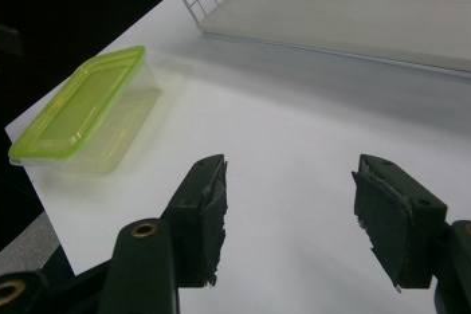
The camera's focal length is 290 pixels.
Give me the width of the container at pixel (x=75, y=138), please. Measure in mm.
My estimate is 137 mm.
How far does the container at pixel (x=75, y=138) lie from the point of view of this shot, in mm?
Its depth is about 253 mm.
